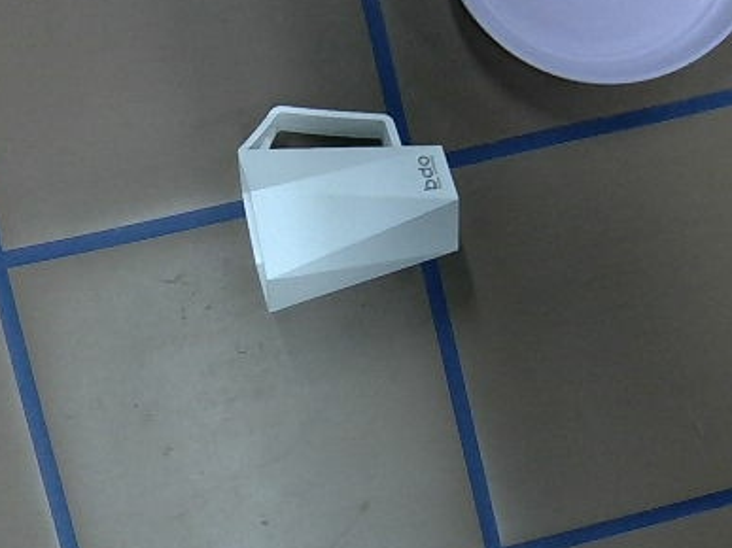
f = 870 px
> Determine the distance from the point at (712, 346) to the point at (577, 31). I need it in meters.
~0.206 meters
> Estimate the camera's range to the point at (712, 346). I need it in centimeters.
I'd estimate 53.6 centimeters.
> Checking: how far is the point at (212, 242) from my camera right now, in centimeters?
Depth: 50.1 centimeters.
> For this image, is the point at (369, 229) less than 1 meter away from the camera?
yes
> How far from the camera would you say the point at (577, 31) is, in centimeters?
Somewhere near 51.3 centimeters.
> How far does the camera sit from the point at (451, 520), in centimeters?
Around 52.3 centimeters.
